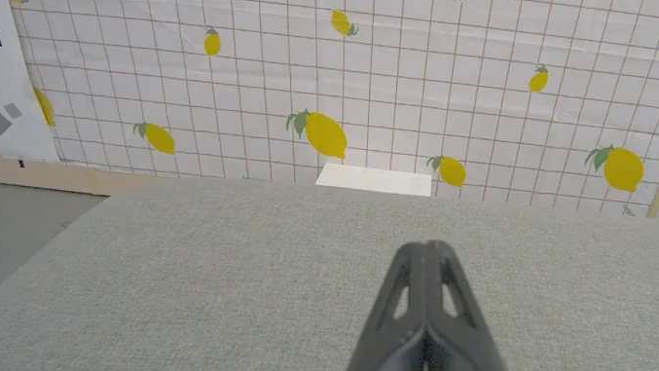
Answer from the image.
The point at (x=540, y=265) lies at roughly 0.342 m from the camera.
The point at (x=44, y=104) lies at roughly 1.066 m from the camera.
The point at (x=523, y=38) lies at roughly 0.808 m from the camera.
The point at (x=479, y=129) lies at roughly 0.897 m from the camera.
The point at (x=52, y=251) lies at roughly 0.393 m from the camera.
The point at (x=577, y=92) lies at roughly 0.825 m from the camera.
